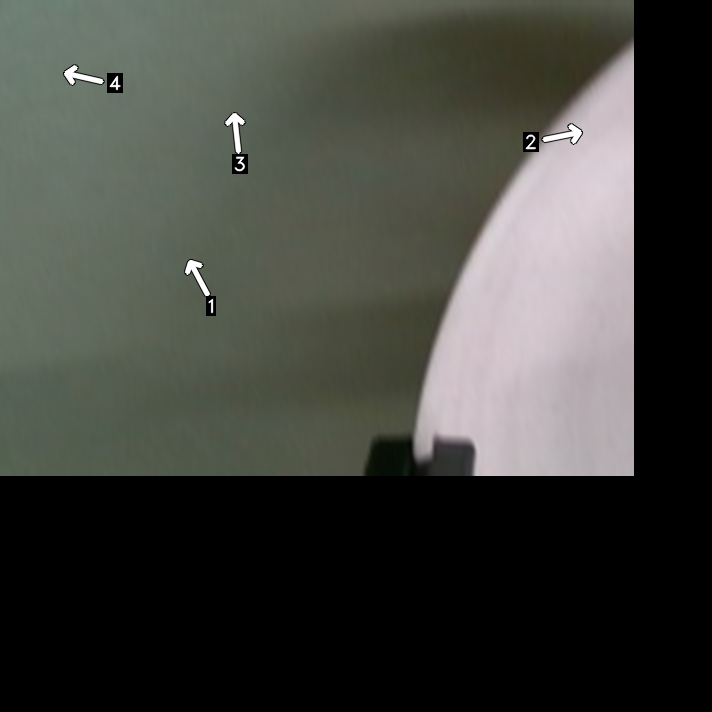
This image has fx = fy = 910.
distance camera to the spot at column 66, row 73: 24cm
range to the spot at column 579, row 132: 15cm
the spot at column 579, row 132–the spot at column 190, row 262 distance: 13cm
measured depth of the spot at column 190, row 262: 25cm
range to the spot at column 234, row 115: 25cm
